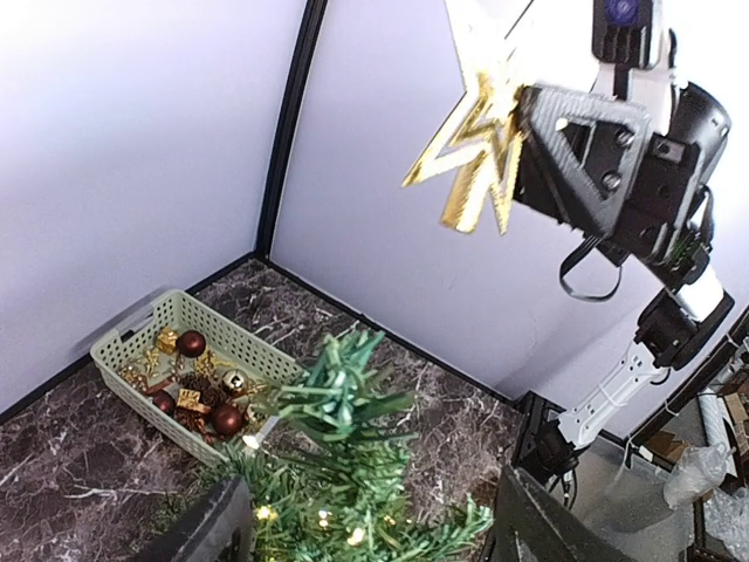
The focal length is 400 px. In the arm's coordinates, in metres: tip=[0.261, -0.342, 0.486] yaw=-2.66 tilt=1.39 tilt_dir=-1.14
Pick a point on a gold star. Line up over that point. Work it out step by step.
Gold star: at (487, 158)
Where the gripper would land: below the picture
Error right in the picture ≈ 0.019 m
Error up in the picture ≈ 0.078 m
Picture right, in the arm's axes = (cos(yaw), sin(yaw)) = (cos(-2.66), sin(-2.66)) = (-0.886, -0.463)
Picture up, in the arm's axes = (-sin(yaw), cos(yaw)) = (0.463, -0.886)
Move = error right × picture right + error up × picture up = 0.019 × (-0.886, -0.463) + 0.078 × (0.463, -0.886) = (0.019, -0.078) m
Goal = tip + move = (0.261, -0.342) + (0.019, -0.078) = (0.280, -0.420) m
Distance to move = √(0.019² + (-0.078)²) = 0.080 m
Lined up before moving (within 0.02 m)? 0.080 ≥ 0.02, so no
